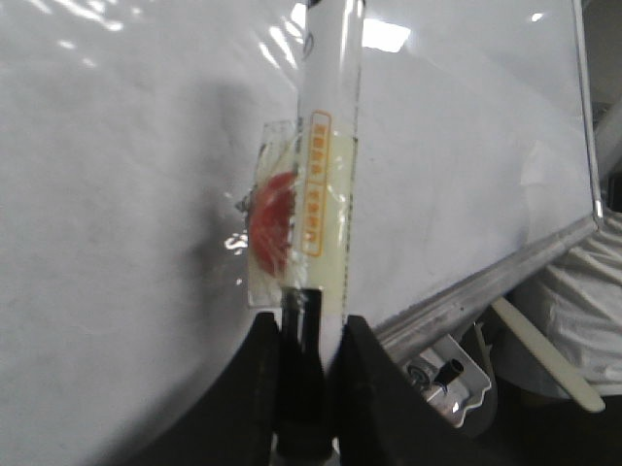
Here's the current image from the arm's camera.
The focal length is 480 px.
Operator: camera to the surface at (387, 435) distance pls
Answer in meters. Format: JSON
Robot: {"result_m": 0.068}
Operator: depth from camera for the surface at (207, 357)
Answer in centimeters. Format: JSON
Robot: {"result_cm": 13.4}
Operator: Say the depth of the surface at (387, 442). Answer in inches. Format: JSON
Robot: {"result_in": 2.6}
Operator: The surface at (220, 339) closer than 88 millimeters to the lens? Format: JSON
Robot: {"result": false}
